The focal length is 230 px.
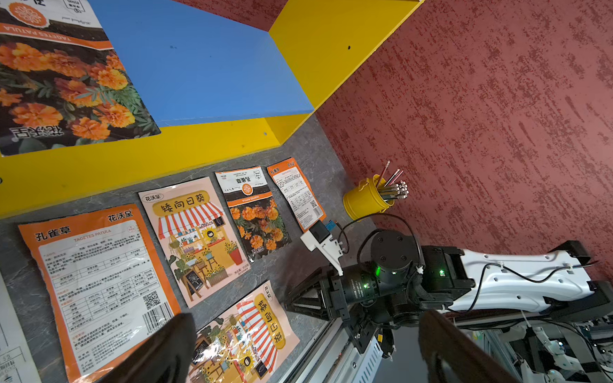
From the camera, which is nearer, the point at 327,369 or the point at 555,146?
the point at 327,369

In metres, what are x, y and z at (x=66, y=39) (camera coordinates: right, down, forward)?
(-0.231, -0.137, 0.224)

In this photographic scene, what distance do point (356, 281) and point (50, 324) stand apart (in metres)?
0.372

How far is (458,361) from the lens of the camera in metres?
0.071

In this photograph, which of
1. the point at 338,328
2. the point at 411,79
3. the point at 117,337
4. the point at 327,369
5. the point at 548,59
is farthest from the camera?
the point at 411,79

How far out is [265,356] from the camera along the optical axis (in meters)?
0.368

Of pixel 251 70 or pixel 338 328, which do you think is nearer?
pixel 251 70

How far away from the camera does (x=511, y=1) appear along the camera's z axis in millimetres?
543

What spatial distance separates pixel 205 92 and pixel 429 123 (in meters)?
0.626

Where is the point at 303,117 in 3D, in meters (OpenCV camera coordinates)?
(-0.008, -0.163, 0.547)

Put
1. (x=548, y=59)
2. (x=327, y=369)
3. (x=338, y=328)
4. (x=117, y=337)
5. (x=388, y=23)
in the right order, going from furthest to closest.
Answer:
(x=548, y=59) > (x=338, y=328) > (x=327, y=369) > (x=388, y=23) > (x=117, y=337)

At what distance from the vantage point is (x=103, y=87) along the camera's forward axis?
8.98 inches

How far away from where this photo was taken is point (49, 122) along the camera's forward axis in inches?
7.41

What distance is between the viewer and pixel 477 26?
0.586 m

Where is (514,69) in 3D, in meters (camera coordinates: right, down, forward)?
(0.503, -0.275, 0.565)

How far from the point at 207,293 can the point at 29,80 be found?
0.288 m

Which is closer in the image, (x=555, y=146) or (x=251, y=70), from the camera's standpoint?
(x=251, y=70)

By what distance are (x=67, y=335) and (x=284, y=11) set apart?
59.8cm

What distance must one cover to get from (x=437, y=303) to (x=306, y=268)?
0.809 feet

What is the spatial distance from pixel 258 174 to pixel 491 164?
613mm

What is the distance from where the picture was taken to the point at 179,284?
329mm

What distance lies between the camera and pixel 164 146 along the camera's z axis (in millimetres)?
393

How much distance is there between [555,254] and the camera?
0.392 meters
